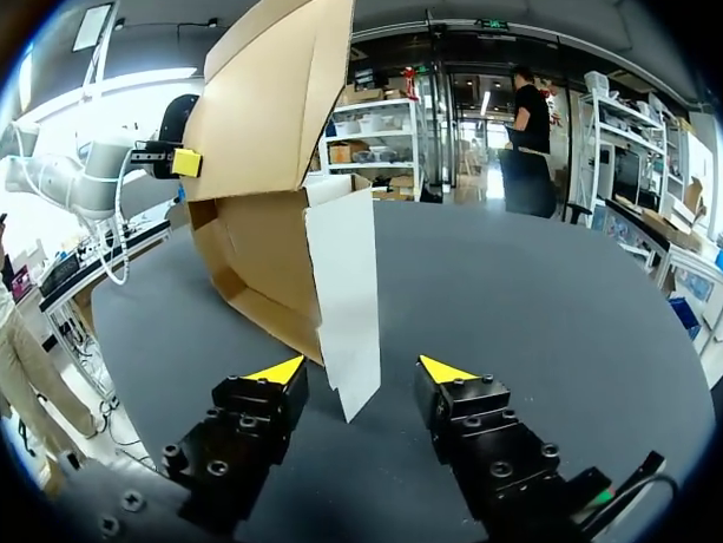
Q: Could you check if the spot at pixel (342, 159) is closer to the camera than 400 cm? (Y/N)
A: Y
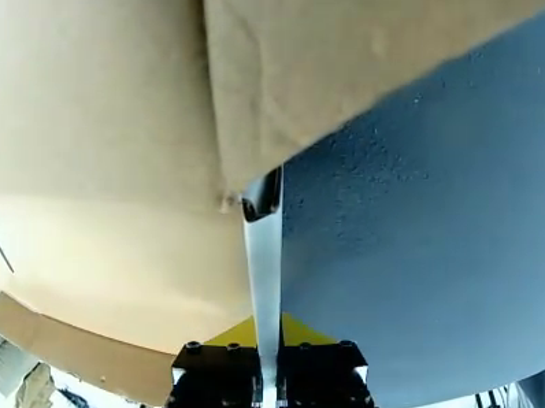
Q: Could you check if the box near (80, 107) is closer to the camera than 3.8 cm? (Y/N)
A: N
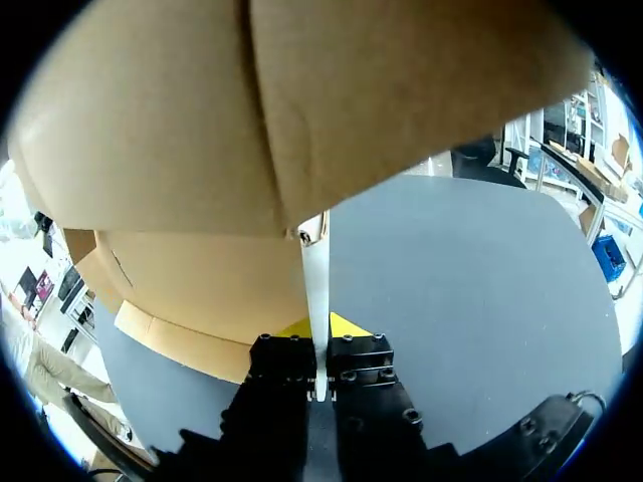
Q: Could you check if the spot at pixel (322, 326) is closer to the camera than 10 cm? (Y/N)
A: Y
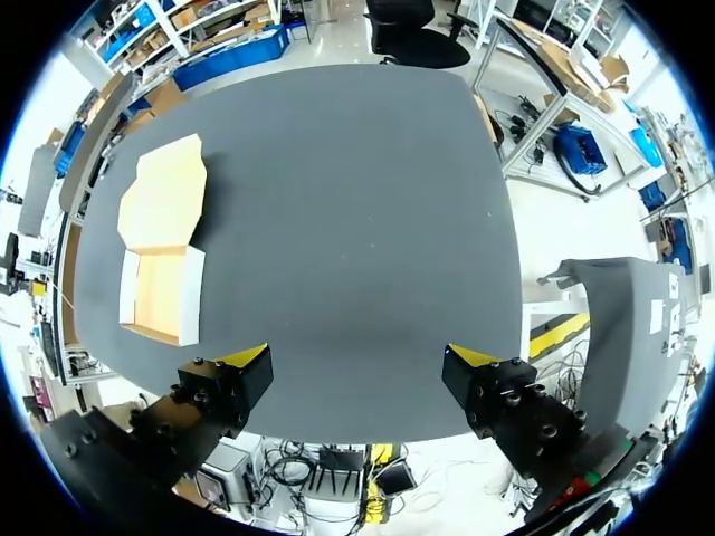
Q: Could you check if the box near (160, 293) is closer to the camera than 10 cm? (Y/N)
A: N
